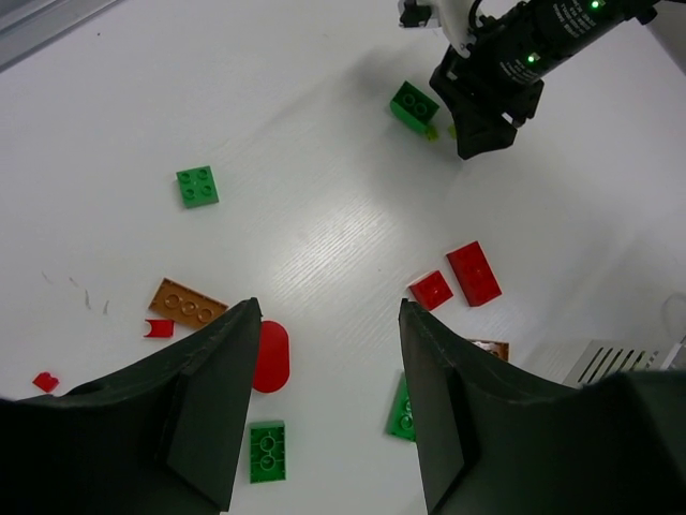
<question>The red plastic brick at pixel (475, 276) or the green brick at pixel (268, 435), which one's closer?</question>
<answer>the green brick</answer>
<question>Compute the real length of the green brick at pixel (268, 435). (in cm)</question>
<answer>about 5.1 centimeters</answer>
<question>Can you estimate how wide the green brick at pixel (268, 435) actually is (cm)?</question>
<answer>about 3.0 centimeters</answer>
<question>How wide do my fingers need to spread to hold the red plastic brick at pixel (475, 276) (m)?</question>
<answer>about 0.036 meters</answer>
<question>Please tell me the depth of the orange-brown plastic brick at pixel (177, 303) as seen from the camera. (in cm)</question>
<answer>about 38.6 centimeters</answer>
